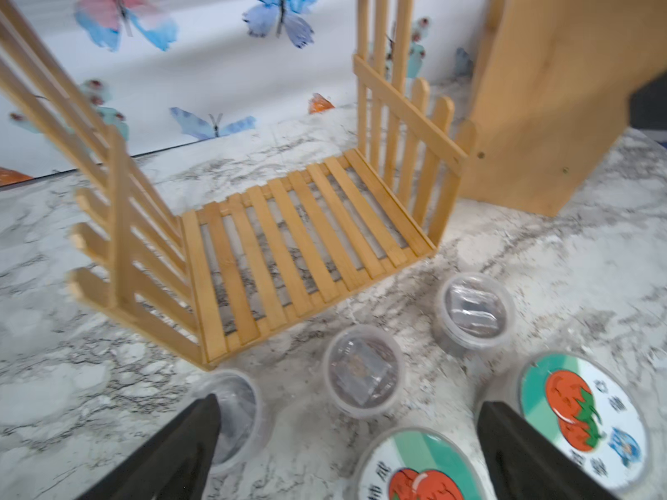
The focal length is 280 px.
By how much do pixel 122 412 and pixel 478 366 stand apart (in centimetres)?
36.1

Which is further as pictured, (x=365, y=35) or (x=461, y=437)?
(x=365, y=35)

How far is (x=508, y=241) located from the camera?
0.362 m

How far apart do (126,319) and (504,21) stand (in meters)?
0.383

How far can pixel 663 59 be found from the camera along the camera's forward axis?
0.227 m

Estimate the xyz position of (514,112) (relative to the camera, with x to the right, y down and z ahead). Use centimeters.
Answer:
(19.8, -14.0, 29.8)

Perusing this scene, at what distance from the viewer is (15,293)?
0.368 meters

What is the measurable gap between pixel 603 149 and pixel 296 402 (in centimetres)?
41.3

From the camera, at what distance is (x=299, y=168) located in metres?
0.464

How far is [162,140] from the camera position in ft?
1.720

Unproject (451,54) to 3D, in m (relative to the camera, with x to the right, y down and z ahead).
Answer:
(0.244, -0.374, 0.570)

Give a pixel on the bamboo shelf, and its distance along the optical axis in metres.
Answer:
[289,243], 0.381 metres

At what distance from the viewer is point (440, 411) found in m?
0.264

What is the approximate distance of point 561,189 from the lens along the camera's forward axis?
1.127 feet

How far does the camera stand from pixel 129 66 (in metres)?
0.442

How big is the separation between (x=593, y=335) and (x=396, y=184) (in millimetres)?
291

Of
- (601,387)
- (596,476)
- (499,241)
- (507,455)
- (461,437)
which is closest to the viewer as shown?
(507,455)

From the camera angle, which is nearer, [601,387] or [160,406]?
[601,387]
